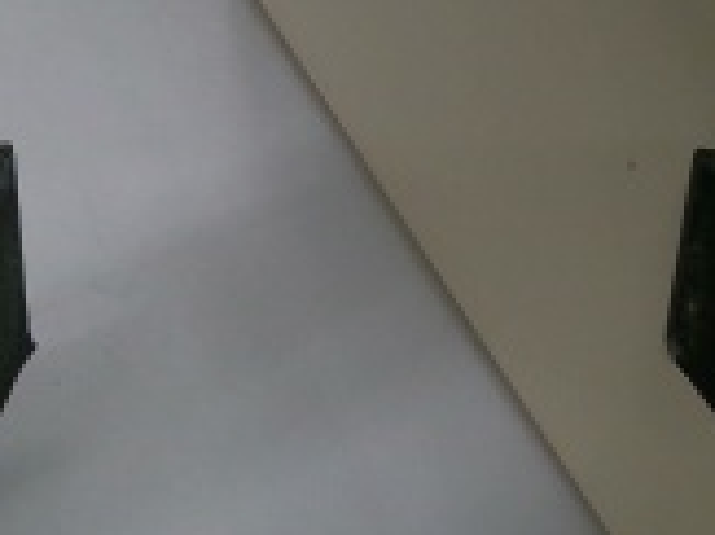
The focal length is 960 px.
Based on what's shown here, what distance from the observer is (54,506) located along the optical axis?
0.452 feet

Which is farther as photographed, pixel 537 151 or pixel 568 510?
pixel 568 510

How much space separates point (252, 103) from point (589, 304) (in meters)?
0.07

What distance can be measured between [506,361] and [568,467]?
0.067 ft

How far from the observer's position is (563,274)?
0.15 meters

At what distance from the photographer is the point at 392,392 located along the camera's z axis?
0.16 m

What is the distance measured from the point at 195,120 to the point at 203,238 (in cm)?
2.2

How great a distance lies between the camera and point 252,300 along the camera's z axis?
15.9 centimetres

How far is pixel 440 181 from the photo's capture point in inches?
6.26

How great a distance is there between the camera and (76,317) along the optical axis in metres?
0.15

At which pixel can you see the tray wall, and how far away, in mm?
(489, 63), 137 mm

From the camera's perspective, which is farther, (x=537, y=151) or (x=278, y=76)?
(x=278, y=76)

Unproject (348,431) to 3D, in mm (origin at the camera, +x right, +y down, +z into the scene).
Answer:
(-2, 26, 157)

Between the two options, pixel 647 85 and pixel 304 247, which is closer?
pixel 647 85

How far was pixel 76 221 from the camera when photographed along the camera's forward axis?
0.15 meters

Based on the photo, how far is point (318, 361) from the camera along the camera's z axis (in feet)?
0.52

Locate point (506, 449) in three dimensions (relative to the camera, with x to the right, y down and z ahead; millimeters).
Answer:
(24, 30, 166)

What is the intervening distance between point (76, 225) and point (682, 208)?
3.66 inches
